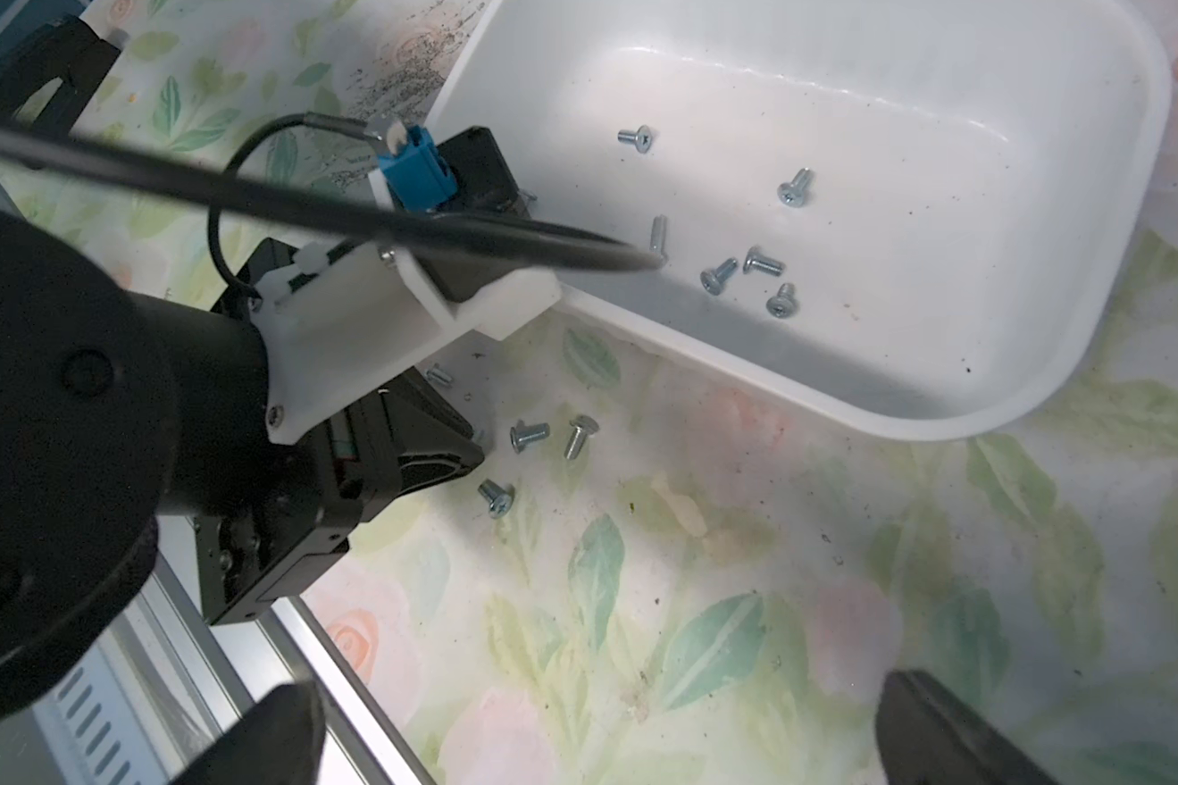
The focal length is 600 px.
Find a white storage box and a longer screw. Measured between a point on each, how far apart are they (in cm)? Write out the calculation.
White storage box: at (959, 79), depth ≈ 24.6 cm
Longer screw: at (792, 191), depth ≈ 26.7 cm
Difference across the image ≈ 7.1 cm
Depth difference = 26.7 − 24.6 = 2.1 cm
Total distance = √(difference across the image² + depth difference²) = √(7.1² + 2.1²) = 7.4 cm
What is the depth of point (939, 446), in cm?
22.8
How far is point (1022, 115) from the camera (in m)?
0.24
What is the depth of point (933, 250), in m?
0.25
